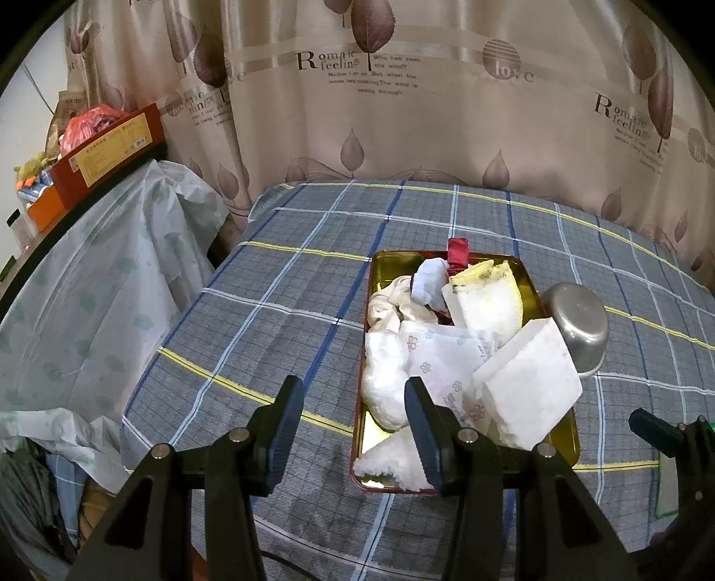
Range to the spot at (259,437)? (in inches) Close to 2.9 in.
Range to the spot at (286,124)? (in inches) Close to 17.9 in.
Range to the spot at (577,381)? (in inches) Close to 5.6 in.
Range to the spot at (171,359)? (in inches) Close to 11.0 in.
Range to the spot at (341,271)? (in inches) Close to 13.8 in.
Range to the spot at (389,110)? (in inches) Close to 15.4 in.
